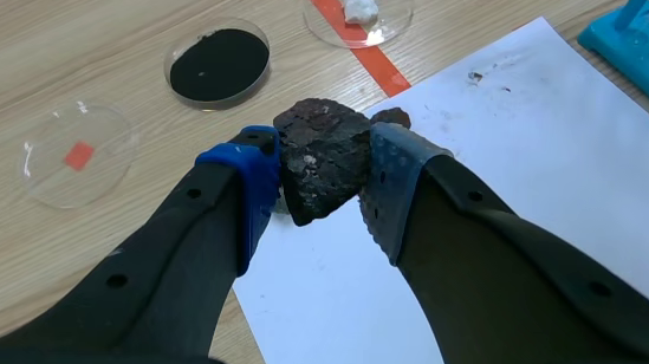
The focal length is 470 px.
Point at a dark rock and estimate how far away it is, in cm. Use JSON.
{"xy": [312, 149], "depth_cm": 12.0}
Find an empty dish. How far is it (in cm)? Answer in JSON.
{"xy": [73, 154], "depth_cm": 36.4}
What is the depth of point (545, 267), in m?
0.069
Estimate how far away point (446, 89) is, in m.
0.344
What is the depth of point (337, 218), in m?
0.307
